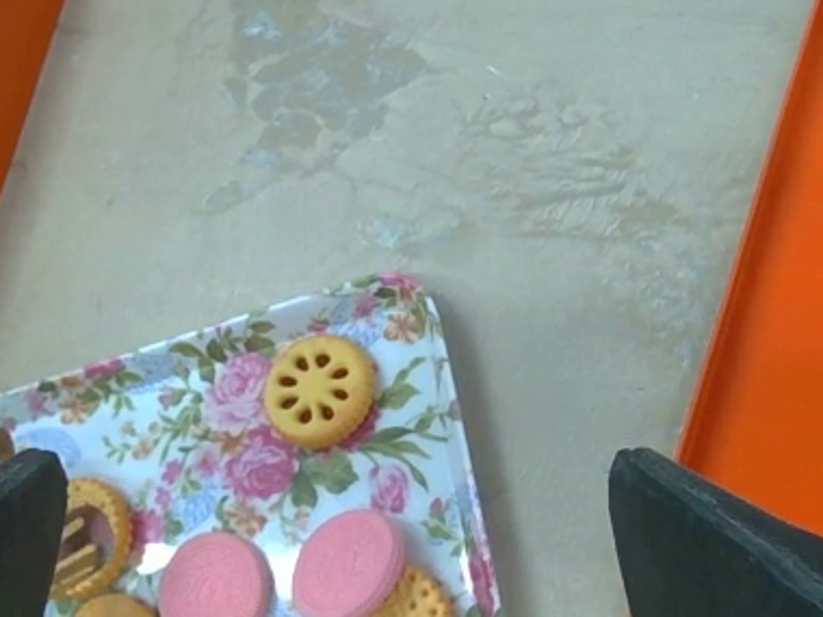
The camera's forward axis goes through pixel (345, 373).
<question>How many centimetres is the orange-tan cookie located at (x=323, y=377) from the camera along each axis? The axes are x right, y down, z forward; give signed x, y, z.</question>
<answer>(-0.8, 0.2, 36.0)</answer>
